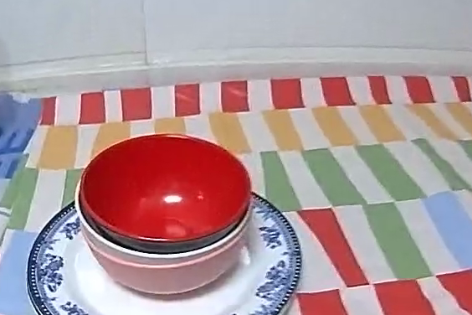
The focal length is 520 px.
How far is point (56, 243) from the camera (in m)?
0.43
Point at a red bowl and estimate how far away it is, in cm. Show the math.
Pixel: (157, 186)
Opposite edges: (80, 188), (250, 188)
Size in pixels = 250 - 80 = 170 px
Actual size: about 12.3 cm
Depth = focal length * actual size / size in pixels = 520 * 12.3 / 170 = 37.6 cm
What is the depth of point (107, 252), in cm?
34.8
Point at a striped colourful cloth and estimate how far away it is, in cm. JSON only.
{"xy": [437, 209], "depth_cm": 48.1}
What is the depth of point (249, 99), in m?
0.70
